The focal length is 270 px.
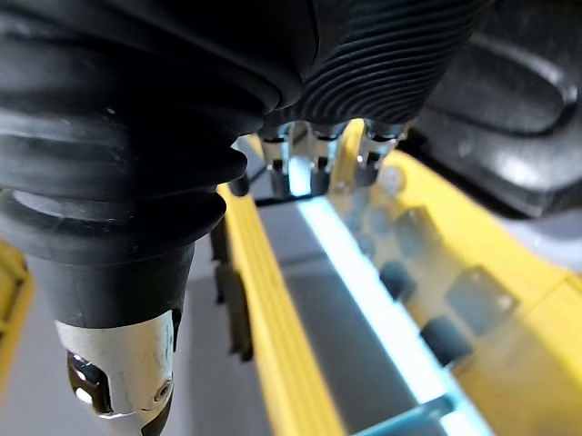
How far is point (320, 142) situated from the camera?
5.94 inches

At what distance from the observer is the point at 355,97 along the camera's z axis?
0.086 metres

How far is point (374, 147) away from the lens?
15.4 cm

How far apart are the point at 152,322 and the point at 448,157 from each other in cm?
24.2

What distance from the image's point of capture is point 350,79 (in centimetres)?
7.9

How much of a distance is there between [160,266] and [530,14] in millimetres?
308

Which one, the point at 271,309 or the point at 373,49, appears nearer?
the point at 373,49

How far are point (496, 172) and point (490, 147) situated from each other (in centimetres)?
1.8

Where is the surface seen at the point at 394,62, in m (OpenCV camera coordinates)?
(0.029, -0.043, 0.072)

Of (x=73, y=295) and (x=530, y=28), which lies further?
(x=530, y=28)

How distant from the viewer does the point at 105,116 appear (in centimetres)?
4.3

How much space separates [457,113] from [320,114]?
0.178 metres

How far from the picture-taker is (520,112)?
239 millimetres

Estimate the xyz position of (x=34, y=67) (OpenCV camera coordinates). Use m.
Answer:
(-0.035, -0.022, 0.037)

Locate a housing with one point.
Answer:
[509,91]

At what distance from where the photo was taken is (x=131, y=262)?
0.063m

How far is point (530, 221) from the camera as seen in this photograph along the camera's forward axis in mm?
230

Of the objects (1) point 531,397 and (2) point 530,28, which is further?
(1) point 531,397
